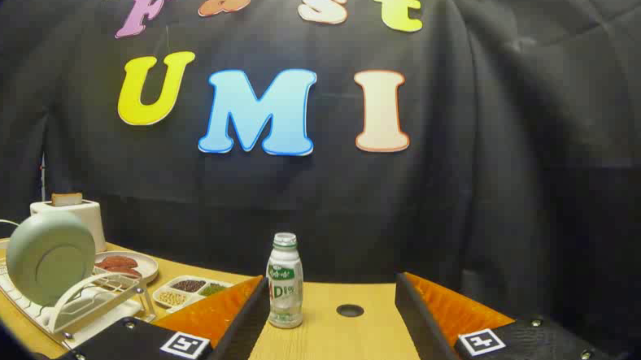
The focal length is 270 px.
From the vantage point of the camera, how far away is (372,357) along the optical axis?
0.29 meters

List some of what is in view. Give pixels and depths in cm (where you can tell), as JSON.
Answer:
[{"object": "divided snack tray", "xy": [187, 290], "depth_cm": 45.5}, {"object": "white toaster", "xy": [82, 210]}, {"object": "pale green plate", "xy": [50, 256]}, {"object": "small plastic bottle", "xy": [285, 279], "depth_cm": 37.7}, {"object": "white dish rack", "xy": [80, 310]}]

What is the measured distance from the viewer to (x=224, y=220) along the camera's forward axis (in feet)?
2.41

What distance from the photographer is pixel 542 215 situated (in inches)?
19.60

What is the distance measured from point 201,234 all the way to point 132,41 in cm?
92.0

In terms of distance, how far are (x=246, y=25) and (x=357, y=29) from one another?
1.265ft

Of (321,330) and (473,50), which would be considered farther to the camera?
(473,50)

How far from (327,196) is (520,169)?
547mm

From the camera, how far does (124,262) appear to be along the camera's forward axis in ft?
1.67

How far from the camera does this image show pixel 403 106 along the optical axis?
2.448ft

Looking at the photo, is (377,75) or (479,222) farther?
(377,75)

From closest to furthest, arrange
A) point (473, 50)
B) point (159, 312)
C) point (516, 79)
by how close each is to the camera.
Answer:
1. point (159, 312)
2. point (516, 79)
3. point (473, 50)

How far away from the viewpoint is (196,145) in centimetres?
73.9

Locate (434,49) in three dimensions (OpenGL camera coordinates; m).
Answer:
(0.383, 0.510, -0.746)

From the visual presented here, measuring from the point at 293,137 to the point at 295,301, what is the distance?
506mm

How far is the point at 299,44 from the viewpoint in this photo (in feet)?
2.47

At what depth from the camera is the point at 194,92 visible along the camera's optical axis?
741 millimetres

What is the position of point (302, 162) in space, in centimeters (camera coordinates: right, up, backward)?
(-5.1, 5.4, -74.0)
